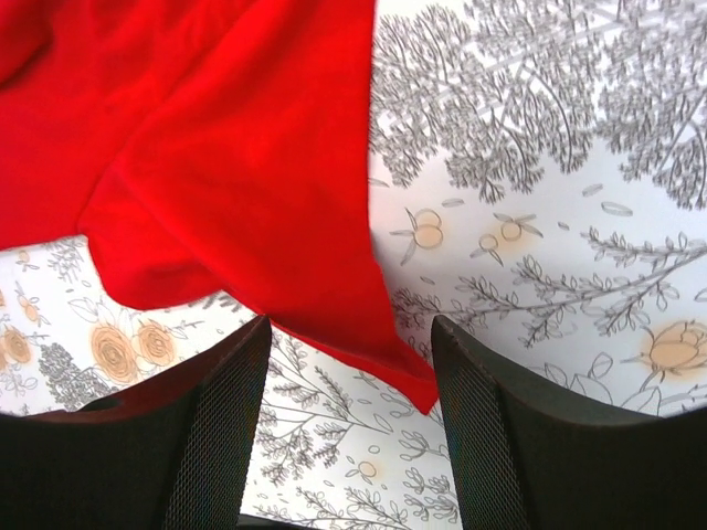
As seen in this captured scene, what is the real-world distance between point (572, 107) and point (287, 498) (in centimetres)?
23.6

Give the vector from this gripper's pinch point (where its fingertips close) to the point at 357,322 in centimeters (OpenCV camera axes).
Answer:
(0.3, 0.2, 2.3)

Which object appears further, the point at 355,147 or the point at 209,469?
the point at 355,147

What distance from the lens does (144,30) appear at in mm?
178

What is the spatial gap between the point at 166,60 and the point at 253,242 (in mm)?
86

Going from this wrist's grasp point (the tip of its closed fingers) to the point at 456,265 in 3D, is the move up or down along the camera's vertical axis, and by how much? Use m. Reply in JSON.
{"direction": "up", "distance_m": 0.021}

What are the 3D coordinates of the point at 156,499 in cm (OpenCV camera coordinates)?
(-3.1, 3.6, 6.7)

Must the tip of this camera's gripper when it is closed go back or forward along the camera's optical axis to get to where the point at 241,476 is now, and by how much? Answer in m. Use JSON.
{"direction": "back", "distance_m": 0.038}

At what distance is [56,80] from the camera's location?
21.0 cm

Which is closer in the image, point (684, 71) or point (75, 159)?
point (684, 71)

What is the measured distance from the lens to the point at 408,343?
183mm

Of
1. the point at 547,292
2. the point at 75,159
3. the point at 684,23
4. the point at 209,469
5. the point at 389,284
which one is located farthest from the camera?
the point at 75,159

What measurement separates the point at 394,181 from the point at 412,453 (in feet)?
0.405

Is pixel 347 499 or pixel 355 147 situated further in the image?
pixel 347 499

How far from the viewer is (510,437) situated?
0.073 m

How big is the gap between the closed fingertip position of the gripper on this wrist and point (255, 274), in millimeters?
49

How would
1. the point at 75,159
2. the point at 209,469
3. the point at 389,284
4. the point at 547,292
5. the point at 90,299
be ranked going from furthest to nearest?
the point at 90,299 → the point at 75,159 → the point at 389,284 → the point at 547,292 → the point at 209,469

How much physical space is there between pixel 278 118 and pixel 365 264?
6.6cm

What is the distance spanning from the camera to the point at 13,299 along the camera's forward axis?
297 millimetres

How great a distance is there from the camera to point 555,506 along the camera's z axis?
6.2 cm

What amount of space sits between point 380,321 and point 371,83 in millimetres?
90

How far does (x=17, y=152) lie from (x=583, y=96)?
0.920ft

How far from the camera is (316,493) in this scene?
23.3 cm

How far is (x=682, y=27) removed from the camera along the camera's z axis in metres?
0.120

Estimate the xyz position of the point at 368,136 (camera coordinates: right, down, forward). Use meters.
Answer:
(0.005, -0.050, 0.164)

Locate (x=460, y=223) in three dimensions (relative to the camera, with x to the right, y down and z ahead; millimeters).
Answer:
(39, -17, 160)

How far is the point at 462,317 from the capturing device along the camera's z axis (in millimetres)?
171
